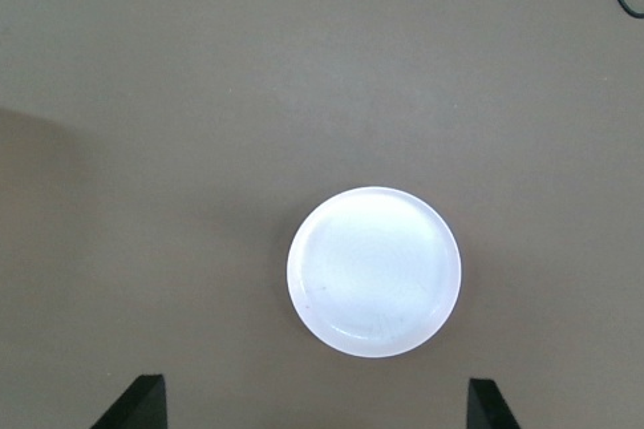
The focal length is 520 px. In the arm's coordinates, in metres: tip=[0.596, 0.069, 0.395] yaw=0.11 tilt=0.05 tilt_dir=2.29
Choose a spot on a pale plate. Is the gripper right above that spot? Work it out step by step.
Pale plate: at (376, 270)
Spot straight below the gripper: (353, 233)
Offset right in the picture ≈ 0.026 m
Offset up in the picture ≈ -0.042 m
Picture right, in the arm's axes = (cos(yaw), sin(yaw)) = (cos(0.11), sin(0.11)) = (0.994, 0.110)
Picture up, in the arm's axes = (-sin(yaw), cos(yaw)) = (-0.110, 0.994)
Move = offset right × picture right + offset up × picture up = 0.026 × (0.994, 0.110) + (-0.042) × (-0.110, 0.994) = (0.030, -0.039) m
Target = tip + move = (0.596, 0.069) + (0.030, -0.039) = (0.626, 0.030) m
Length of the move = √(0.030² + (-0.039)²) = 0.049 m
Lined up (within 0.02 m)? 0.049 ≥ 0.02, so no
